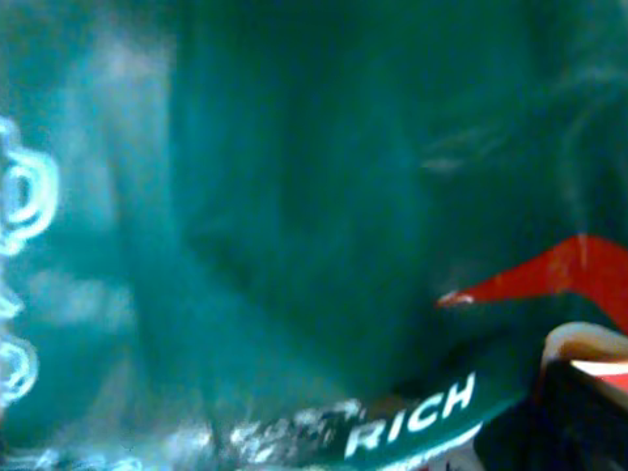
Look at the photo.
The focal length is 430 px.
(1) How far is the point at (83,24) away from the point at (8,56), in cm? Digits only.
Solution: 1.4
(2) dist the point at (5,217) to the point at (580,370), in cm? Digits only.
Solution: 11.9
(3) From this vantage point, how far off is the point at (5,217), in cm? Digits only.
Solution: 8.7
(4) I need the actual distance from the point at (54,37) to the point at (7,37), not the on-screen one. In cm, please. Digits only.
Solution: 0.7
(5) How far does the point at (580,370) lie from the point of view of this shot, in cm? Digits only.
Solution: 8.3
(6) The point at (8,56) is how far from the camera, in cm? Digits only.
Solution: 8.0
